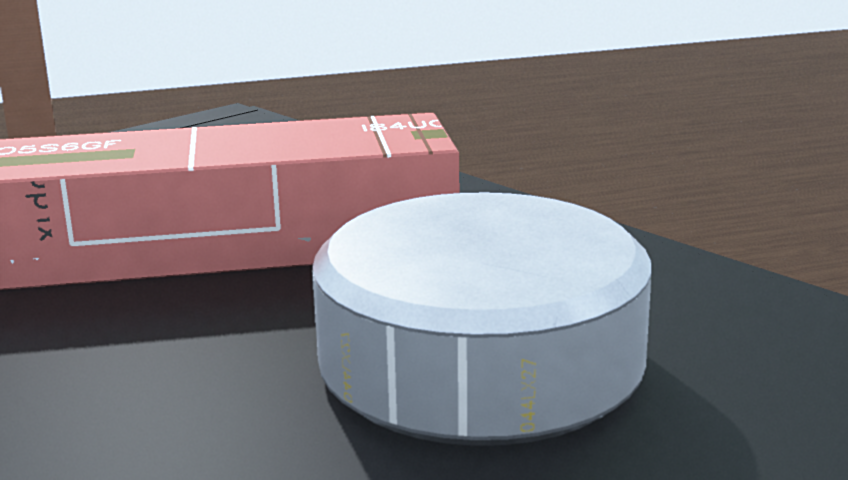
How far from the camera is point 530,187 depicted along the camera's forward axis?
12.599 feet

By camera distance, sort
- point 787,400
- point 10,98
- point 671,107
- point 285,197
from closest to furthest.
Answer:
point 787,400, point 285,197, point 10,98, point 671,107

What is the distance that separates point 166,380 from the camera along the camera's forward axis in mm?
298

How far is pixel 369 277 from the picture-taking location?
270mm

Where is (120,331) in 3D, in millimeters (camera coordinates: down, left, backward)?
(26, 86, -325)

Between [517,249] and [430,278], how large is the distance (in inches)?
1.08

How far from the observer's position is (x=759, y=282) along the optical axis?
348mm

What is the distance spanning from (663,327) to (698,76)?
16.680 ft

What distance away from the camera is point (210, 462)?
0.261 metres

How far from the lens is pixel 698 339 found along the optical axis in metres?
0.313

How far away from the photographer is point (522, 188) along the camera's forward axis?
3.832m

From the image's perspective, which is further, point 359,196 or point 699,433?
point 359,196

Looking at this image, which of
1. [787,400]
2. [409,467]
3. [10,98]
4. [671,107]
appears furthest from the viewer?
[671,107]

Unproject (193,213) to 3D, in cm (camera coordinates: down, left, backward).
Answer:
(-0.8, 7.1, -35.3)

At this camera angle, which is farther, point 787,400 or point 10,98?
point 10,98

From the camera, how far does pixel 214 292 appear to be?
1.143 ft

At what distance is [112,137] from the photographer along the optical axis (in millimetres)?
380

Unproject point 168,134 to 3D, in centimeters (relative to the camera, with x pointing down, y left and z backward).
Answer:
(-3.5, 8.5, -38.2)

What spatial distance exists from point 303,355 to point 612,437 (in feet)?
0.290

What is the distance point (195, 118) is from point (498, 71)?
4914 mm

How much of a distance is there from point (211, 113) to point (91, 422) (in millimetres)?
278

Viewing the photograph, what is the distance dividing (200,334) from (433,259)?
8.1cm

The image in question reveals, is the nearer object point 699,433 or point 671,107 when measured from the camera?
point 699,433
